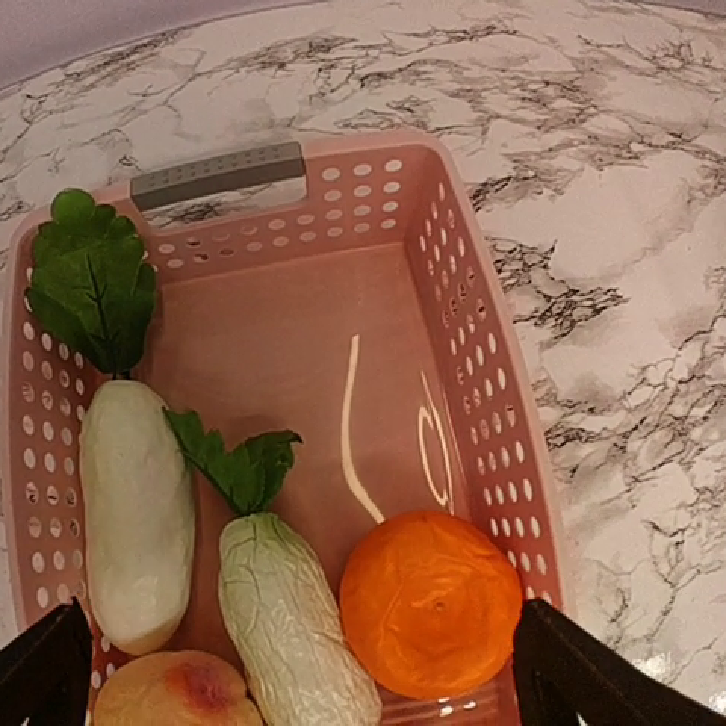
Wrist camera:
Q: In a straight line, how far is the orange from the fingertips in cm?
A: 10.6 cm
